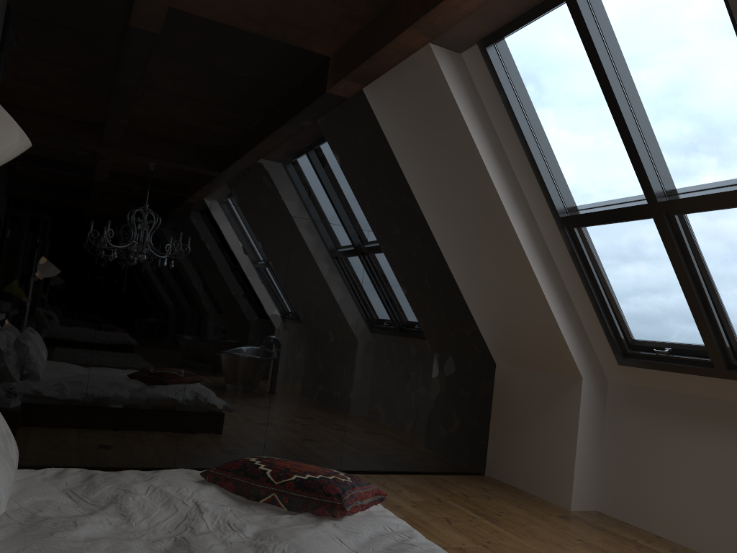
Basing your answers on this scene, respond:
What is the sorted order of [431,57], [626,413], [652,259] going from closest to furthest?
[652,259] < [431,57] < [626,413]

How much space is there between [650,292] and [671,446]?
1098mm

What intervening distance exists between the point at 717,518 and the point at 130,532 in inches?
142

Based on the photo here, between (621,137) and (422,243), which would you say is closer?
(621,137)

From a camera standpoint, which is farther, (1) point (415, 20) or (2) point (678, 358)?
(2) point (678, 358)

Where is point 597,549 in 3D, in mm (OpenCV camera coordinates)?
(1416, 1687, 3942)

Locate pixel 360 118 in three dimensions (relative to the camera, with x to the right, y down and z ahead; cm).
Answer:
(-7, -133, 536)

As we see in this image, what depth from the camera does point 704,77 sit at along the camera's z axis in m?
3.23

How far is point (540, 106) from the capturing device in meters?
4.23

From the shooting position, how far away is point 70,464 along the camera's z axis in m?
4.36

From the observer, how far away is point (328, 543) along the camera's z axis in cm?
230

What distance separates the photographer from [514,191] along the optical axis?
4.67 meters

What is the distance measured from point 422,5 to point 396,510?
10.6 ft

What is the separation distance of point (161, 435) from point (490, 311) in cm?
283

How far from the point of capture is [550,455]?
509cm

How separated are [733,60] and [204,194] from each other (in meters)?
3.47

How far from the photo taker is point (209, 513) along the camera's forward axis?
2517 mm

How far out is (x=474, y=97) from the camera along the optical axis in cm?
454

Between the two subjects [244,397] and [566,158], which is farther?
[244,397]

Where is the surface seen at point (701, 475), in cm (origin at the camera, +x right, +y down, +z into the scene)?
(219, 131, 420)

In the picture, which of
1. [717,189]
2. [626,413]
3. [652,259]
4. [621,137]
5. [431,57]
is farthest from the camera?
[626,413]

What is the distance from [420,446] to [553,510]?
123 cm

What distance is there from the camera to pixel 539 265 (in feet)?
15.6
